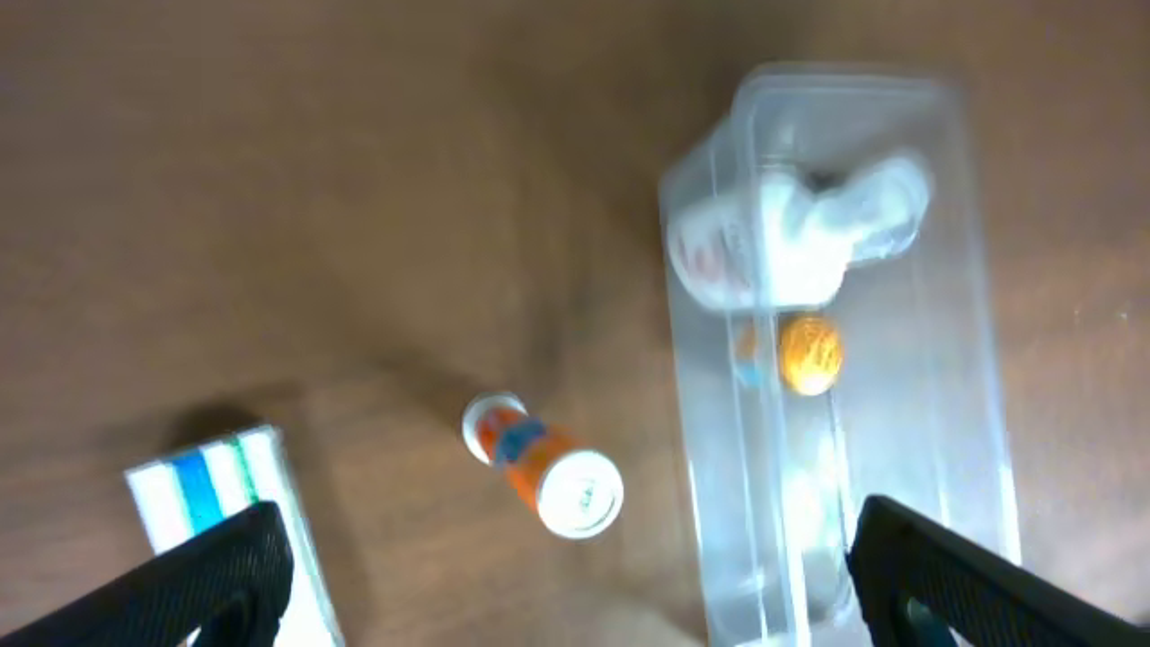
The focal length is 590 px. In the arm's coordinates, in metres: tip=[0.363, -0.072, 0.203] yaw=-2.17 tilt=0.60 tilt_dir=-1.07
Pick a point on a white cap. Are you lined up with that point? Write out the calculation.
White cap: pixel (581, 486)
Spot straight below the gripper: (449, 415)
Offset right in the image: about 0.028 m
Offset up in the image: about -0.010 m
Image right, in the arm's axes = (cos(yaw), sin(yaw)) = (cos(-2.17), sin(-2.17)) = (-0.564, -0.826)
Image up, in the arm's axes = (-sin(yaw), cos(yaw)) = (0.826, -0.564)
Move = offset right * image right + offset up * image up = 0.028 * (-0.564, -0.826) + (-0.010) * (0.826, -0.564) = (-0.024, -0.017) m
New position = tip + move = (0.363, -0.072) + (-0.024, -0.017) = (0.339, -0.089) m
Length of the move = sqrt((-0.024)^2 + (-0.017)^2) = 0.029 m
Lined up (within 0.02 m)? 0.029 >= 0.02, so no
